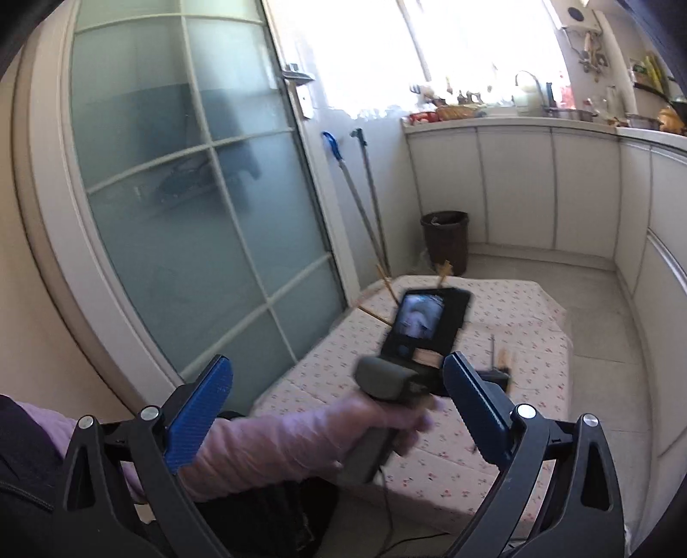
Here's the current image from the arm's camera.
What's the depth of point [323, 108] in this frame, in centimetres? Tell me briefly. I'd say 80.1 cm.
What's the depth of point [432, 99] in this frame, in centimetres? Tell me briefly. I'd say 145.9 cm.
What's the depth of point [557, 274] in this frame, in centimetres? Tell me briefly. I'd say 102.7 cm.
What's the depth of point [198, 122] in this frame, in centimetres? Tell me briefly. I'd say 39.4 cm.
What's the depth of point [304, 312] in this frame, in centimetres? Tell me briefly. I'd say 70.7 cm.
